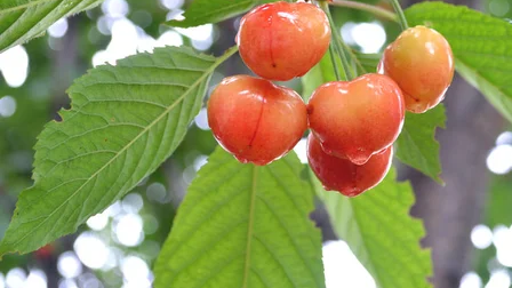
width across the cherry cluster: 5.2 centimeters
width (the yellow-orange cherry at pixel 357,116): 2.1 centimeters
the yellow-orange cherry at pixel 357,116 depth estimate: 21.8 centimeters
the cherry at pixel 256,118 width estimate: 2.3 centimeters
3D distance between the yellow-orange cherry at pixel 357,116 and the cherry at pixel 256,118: 2.2 centimeters
